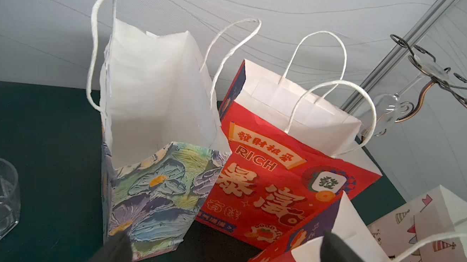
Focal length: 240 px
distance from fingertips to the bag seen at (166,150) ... 129 millimeters
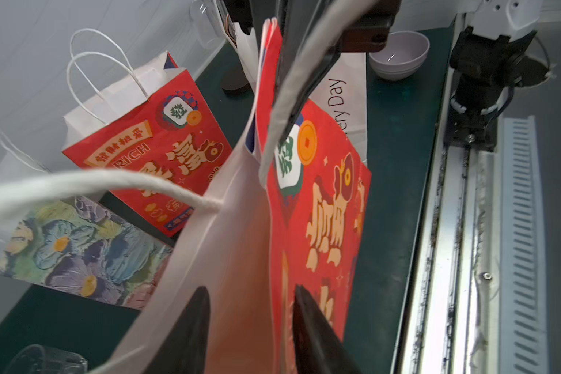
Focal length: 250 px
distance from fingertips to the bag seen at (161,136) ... 344 millimeters
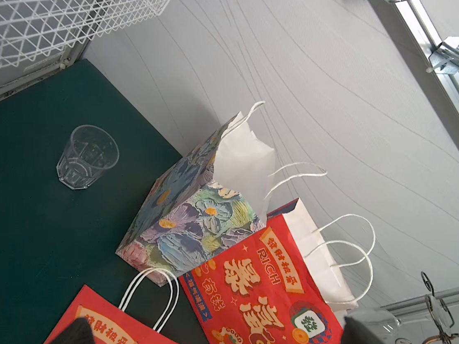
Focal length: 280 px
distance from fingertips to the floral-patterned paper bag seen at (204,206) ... 292 millimeters
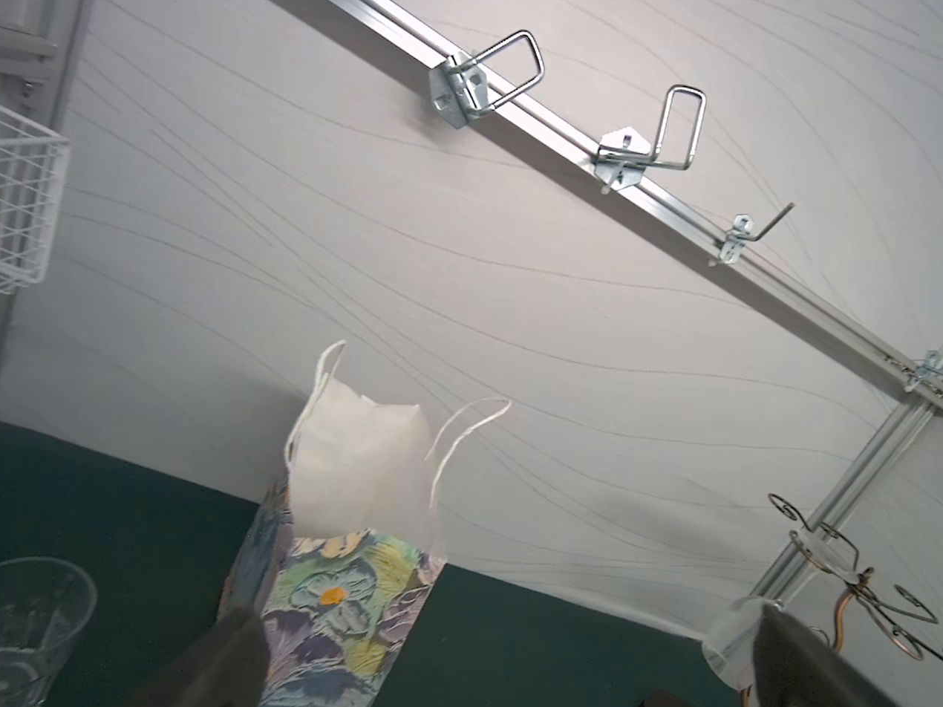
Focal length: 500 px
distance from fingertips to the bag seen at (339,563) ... 270 millimeters
